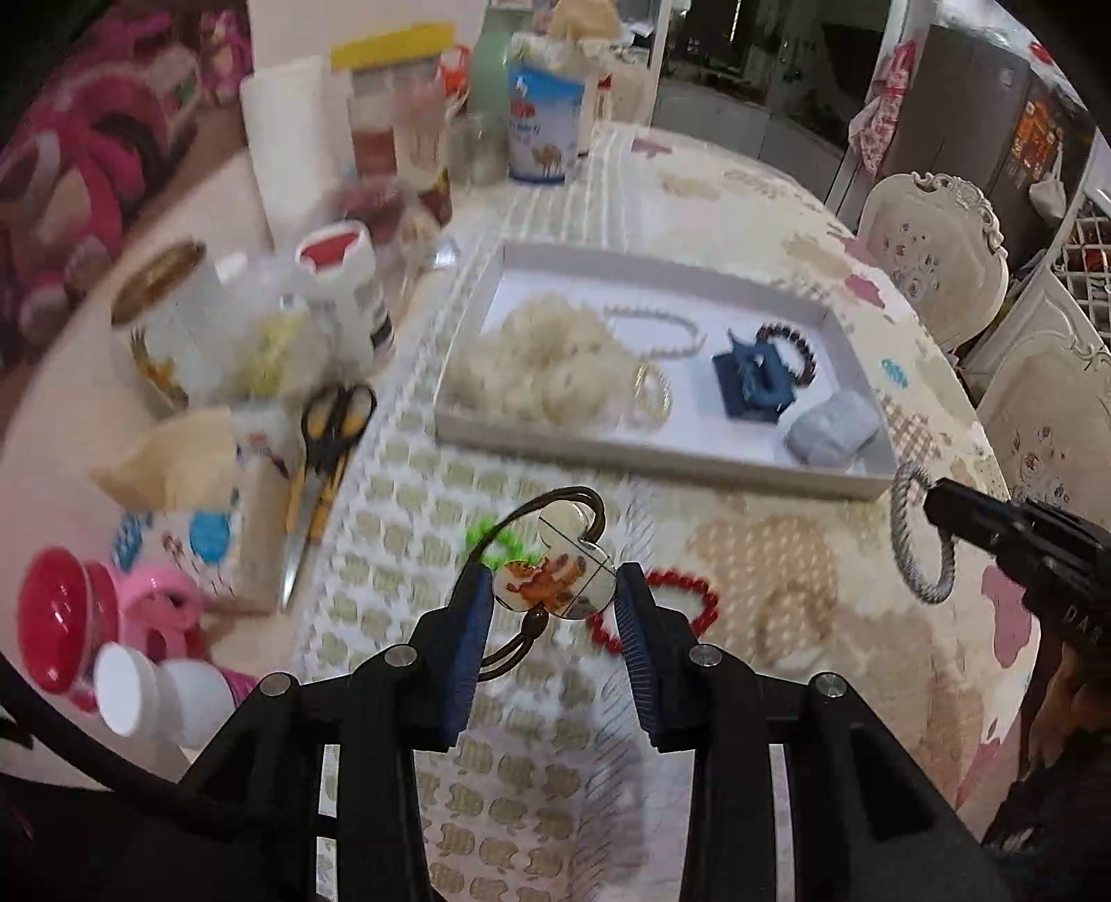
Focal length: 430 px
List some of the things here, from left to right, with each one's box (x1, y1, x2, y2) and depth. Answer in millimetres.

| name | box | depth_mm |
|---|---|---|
| black scissors | [279, 383, 377, 611] | 270 |
| white shallow box | [434, 243, 897, 499] | 282 |
| blue milk powder bag | [509, 67, 584, 184] | 400 |
| red bead bracelet | [587, 569, 719, 655] | 229 |
| white pearl bracelet | [601, 305, 706, 360] | 339 |
| blue hair claw clip | [713, 330, 795, 423] | 302 |
| dark bead bracelet | [756, 323, 817, 387] | 348 |

